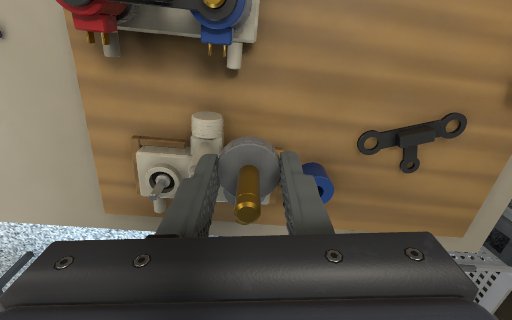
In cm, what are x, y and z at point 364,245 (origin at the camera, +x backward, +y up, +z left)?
(-7.1, -2.3, -3.0)

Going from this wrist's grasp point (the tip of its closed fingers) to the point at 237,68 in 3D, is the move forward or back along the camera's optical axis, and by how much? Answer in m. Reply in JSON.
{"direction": "forward", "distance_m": 0.032}

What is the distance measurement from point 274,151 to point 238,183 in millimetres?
30

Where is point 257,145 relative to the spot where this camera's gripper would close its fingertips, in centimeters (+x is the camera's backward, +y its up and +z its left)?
(1.7, 1.2, -0.5)

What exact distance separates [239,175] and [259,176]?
11 mm

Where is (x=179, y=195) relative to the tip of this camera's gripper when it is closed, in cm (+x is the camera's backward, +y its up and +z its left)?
(4.5, -1.2, 3.1)

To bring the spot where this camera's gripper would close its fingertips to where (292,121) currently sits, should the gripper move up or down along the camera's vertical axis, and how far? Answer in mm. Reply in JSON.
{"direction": "up", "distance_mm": 39}

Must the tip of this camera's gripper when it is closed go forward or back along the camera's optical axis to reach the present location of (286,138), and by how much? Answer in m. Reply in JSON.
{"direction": "forward", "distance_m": 0.078}

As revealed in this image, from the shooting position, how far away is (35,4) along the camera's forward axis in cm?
20.0

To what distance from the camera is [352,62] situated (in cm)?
21.3

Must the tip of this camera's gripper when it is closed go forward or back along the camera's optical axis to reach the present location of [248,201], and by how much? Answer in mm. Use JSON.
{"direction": "back", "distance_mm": 45}

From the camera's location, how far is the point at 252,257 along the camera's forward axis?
6.9 centimetres

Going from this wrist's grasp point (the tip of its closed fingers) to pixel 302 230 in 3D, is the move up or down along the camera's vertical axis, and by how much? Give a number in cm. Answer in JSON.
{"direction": "down", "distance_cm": 2.2}

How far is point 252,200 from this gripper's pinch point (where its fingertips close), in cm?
4.6

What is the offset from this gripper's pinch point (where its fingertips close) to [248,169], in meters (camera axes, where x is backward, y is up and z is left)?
(0.018, -0.001, 0.000)

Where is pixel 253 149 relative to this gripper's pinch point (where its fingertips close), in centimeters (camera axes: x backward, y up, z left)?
(1.7, 1.0, -0.3)

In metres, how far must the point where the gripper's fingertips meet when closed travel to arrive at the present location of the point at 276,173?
0.019

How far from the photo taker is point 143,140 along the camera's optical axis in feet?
0.764

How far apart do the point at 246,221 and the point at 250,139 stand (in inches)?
1.98

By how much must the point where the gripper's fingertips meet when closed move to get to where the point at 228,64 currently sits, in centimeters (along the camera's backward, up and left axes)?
(-3.1, 7.5, 1.6)
